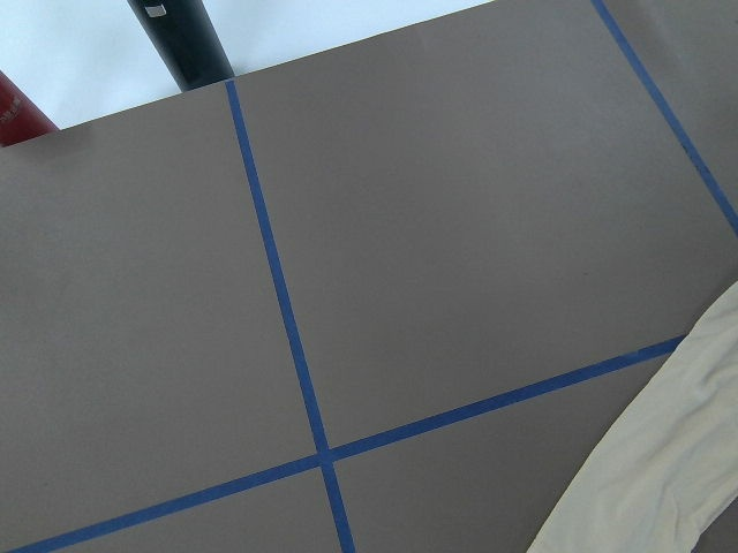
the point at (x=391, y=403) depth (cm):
44.1
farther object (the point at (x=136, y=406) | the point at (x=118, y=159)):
point at (x=118, y=159)
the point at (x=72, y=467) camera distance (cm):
44.3
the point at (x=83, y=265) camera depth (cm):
50.7
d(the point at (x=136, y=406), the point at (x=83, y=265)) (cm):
15.0
